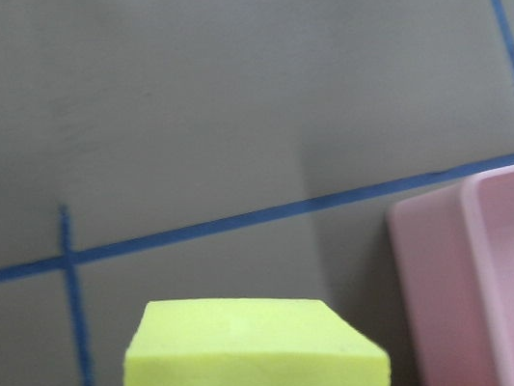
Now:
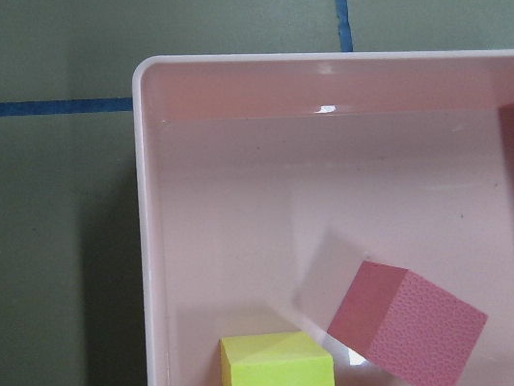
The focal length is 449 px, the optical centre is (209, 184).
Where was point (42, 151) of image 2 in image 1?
[300, 252]
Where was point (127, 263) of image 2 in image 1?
[396, 345]
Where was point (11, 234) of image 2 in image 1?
hidden
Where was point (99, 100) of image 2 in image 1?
[339, 194]
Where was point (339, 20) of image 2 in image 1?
out of view
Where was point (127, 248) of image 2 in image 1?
[393, 330]
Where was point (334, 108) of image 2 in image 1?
out of view
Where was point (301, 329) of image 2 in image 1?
out of view
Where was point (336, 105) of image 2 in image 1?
out of view
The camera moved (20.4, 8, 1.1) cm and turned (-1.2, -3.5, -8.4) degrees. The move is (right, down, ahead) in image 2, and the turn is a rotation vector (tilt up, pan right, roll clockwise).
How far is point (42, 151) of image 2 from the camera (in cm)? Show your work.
Match in image 1: (300, 252)
Lens distortion: small
Without the rotation = (300, 252) rotated by (1.2, 3.5, 8.4) degrees = (318, 258)
Shift in x = 318 − 42 = 276 px
Pixels from centre = 318 − 209 = 109 px
Depth = (focal length × move right − pixels from centre × move ahead) ÷ shift = (449 × 20.4 − 109 × 1.1) ÷ 276 = (9159.6 − 119.9) ÷ 276 = 9039.7 ÷ 276 = 32.8 cm
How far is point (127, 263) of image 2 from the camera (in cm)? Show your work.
Match in image 1: (396, 345)
Lens distortion: small
Without the rotation = (396, 345) rotated by (1.2, 3.5, 8.4) degrees = (402, 367)
Shift in x = 402 − 127 = 275 px
Pixels from centre = 402 − 209 = 193 px
Depth = (focal length × move right − pixels from centre × move ahead) ÷ shift = (449 × 20.4 − 193 × 1.1) ÷ 275 = (9159.6 − 212.3) ÷ 275 = 8947.3 ÷ 275 = 32.5 cm
